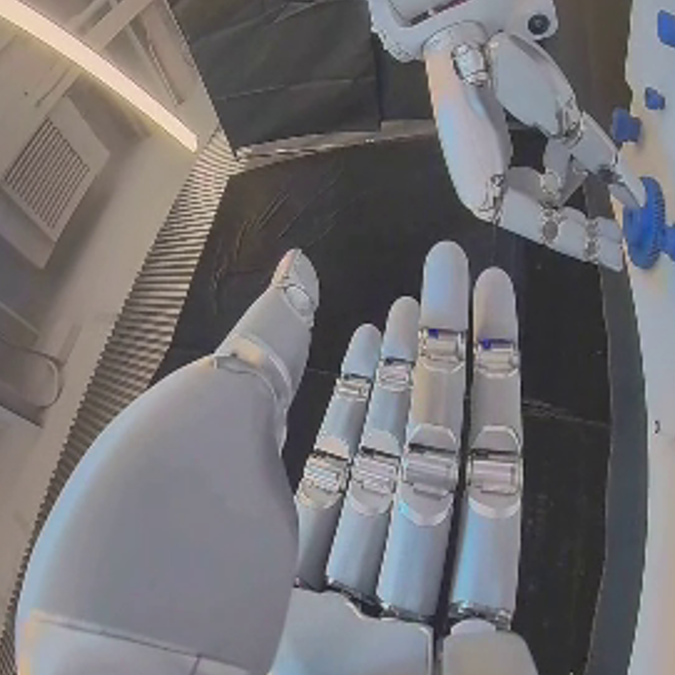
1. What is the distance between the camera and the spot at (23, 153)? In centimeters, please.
approximately 120.3 centimeters
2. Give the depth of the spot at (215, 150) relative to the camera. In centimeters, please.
approximately 175.8 centimeters
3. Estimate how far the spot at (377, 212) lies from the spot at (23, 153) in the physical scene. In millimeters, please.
approximately 1864 millimeters
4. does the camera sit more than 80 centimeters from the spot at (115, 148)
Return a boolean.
true
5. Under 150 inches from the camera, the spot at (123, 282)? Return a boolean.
true
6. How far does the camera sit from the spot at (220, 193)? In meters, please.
approximately 1.508 meters
